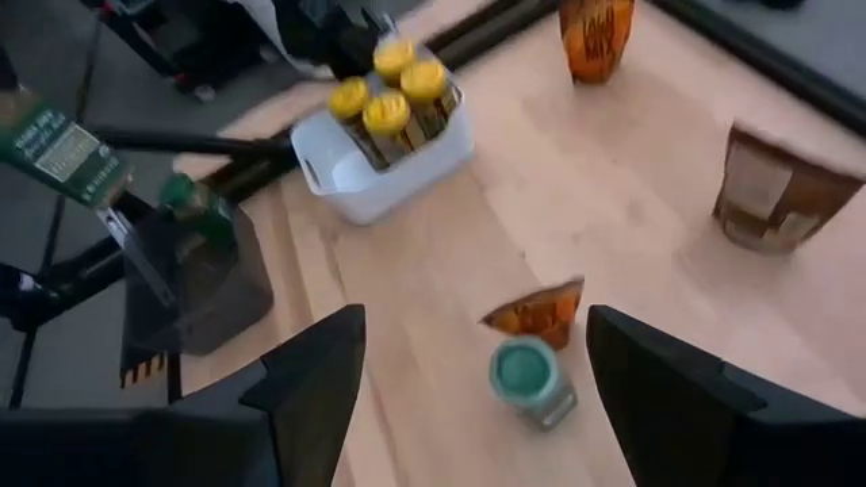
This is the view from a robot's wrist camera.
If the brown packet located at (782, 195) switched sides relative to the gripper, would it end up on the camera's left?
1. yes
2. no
1

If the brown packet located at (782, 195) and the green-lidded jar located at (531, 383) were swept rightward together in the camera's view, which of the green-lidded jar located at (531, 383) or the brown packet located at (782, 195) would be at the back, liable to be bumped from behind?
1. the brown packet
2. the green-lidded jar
2

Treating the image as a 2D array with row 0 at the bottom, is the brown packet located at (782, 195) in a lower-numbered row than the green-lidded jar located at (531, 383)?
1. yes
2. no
2

